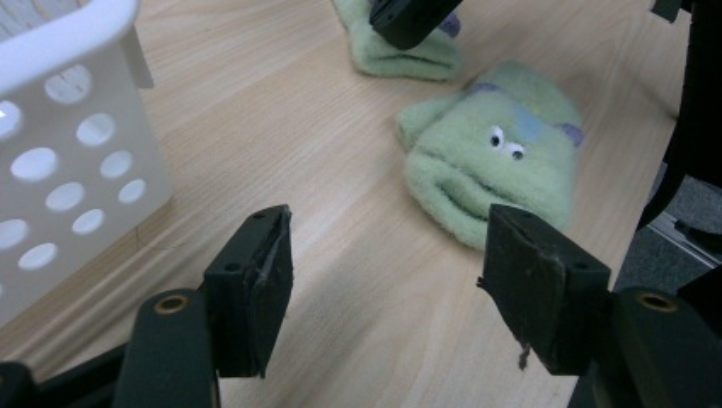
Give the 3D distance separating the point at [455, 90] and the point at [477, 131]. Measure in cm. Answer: 6.5 centimetres.
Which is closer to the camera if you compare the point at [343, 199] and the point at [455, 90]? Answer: The point at [343, 199].
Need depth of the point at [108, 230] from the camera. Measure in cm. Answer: 12.2 centimetres.
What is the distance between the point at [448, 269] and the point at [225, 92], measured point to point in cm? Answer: 13.2 centimetres.
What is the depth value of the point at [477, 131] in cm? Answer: 15.6 centimetres.
